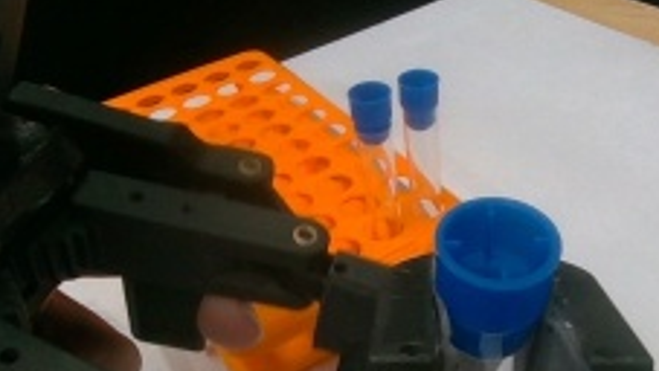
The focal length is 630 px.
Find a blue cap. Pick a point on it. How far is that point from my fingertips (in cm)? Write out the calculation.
Where the fingertips would meet: pixel (469, 314), depth ≈ 11.2 cm
Blue cap: pixel (500, 242), depth ≈ 7.8 cm
Ahead = object depth - fingertip depth = 7.8 - 11.2 = -3.4 cm
Right of the fingertips ≈ 0.1 cm
Down from the fingertips ≈ -1.1 cm
Straight-line distance = √(ahead² + right² + down²) = √((-3.4)² + 0.1² + (-1.1)²) = 3.6 cm
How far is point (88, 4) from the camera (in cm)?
78.7
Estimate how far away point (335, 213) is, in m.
0.294
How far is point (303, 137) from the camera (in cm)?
34.5
